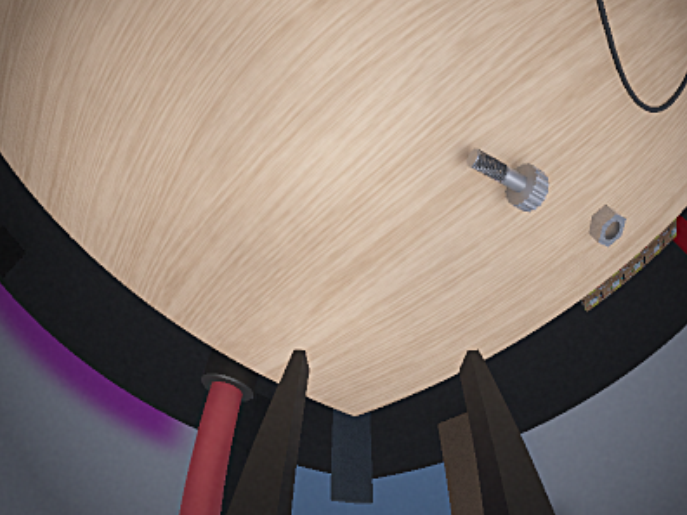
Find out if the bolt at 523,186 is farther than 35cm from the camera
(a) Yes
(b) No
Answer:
(b)
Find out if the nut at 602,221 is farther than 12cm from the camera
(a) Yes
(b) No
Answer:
(a)
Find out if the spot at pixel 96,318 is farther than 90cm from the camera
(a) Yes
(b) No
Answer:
(a)
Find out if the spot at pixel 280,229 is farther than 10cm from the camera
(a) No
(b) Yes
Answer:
(b)
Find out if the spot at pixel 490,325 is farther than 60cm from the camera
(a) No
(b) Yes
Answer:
(a)
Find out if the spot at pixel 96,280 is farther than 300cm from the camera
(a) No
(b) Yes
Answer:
(a)
